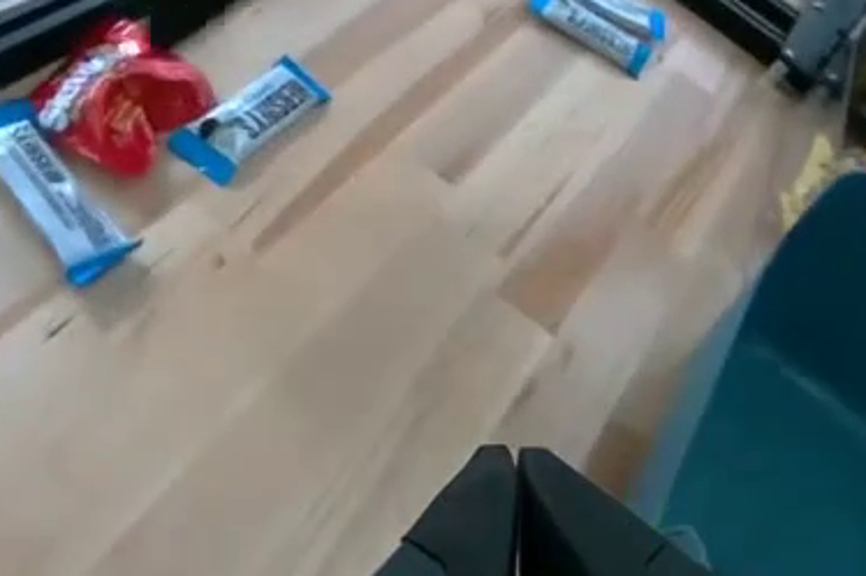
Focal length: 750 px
the blue packet at pixel (x=89, y=244) distance (gripper tips) (centimeters) = 26
the red candy packet at pixel (x=126, y=93) distance (gripper tips) (centimeters) = 31
